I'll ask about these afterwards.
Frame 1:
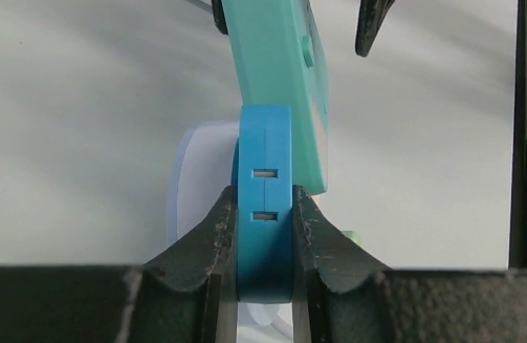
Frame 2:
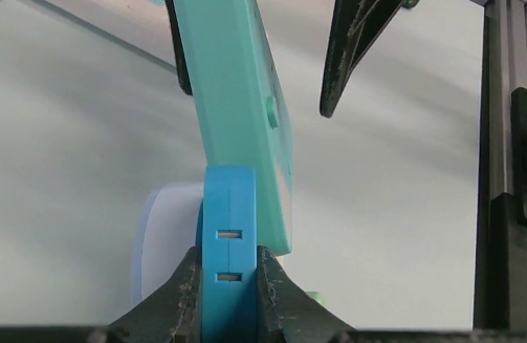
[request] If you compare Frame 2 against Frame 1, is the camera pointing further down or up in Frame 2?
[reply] up
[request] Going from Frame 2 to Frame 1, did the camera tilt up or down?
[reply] down
